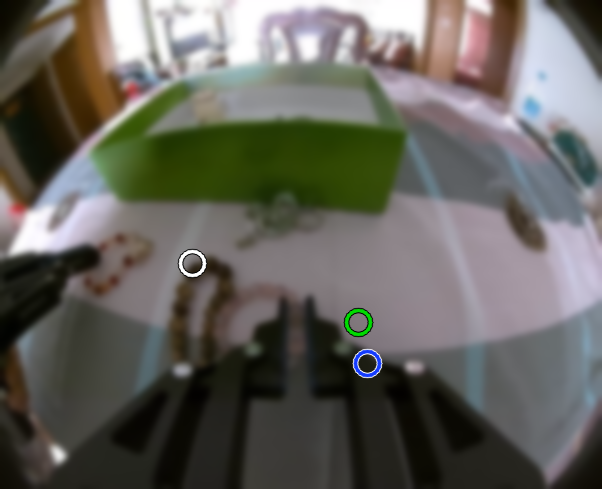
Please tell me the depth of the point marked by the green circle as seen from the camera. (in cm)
Looks like 12.6 cm.
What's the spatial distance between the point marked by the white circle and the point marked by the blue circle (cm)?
The distance is about 13.3 cm.
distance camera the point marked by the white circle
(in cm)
15.3 cm from the camera.
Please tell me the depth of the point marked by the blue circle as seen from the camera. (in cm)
Somewhere near 6.6 cm.
